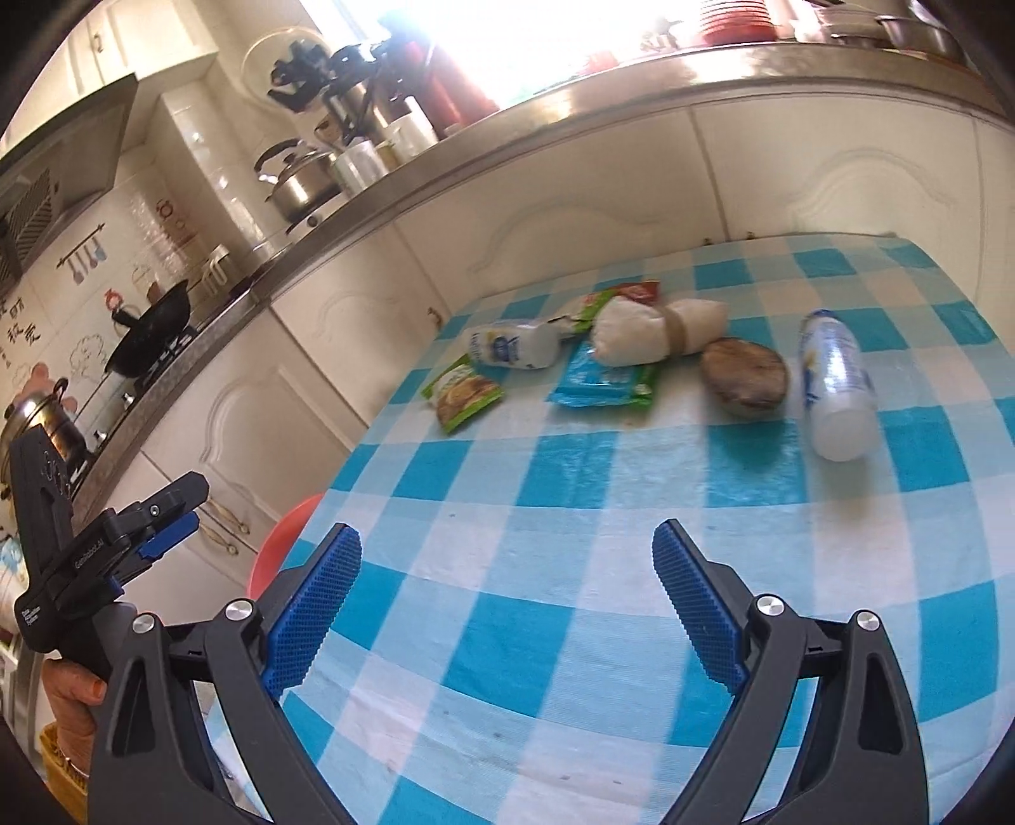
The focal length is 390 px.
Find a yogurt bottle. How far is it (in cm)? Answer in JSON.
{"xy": [840, 402], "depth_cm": 13.0}
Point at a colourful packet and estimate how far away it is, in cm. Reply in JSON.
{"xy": [460, 391], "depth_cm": 32.5}
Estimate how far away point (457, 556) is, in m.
0.22
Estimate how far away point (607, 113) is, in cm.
29.0
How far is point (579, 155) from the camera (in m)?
0.34
